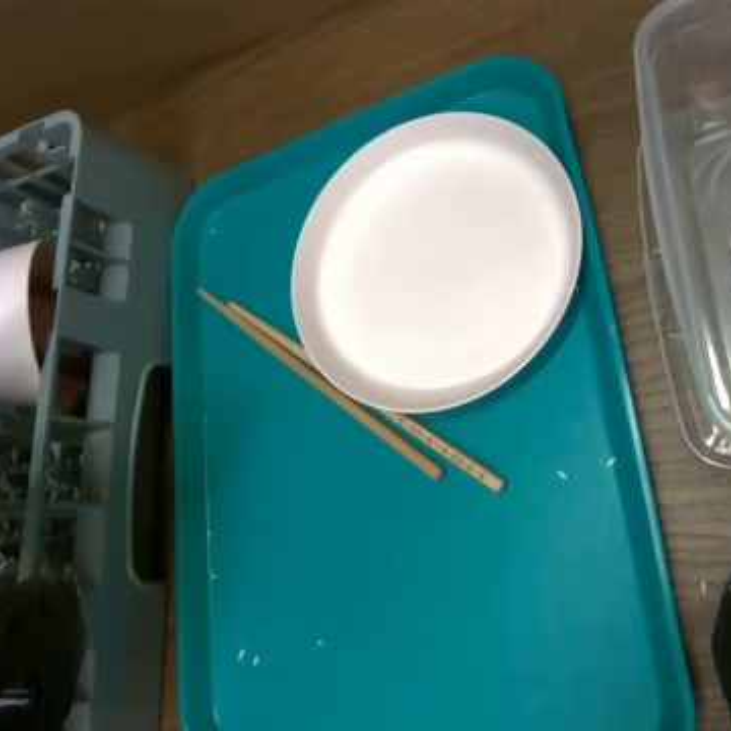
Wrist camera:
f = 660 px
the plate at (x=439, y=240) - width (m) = 0.185
